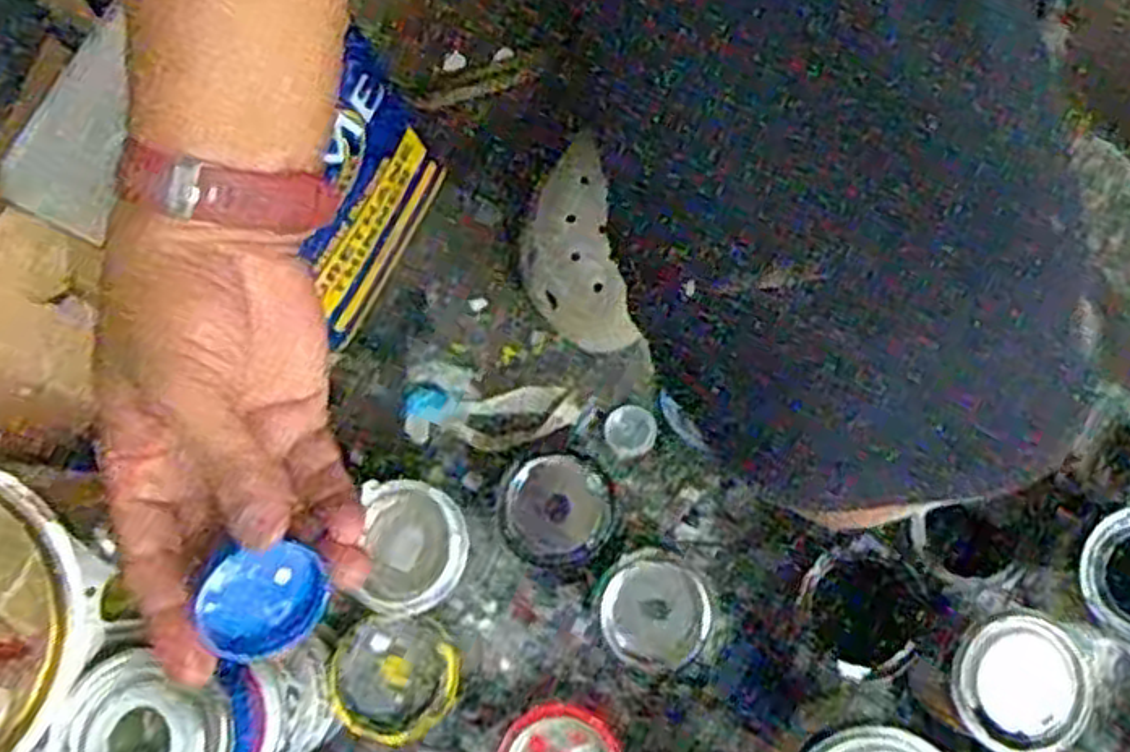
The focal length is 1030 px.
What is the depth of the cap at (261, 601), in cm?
38.1
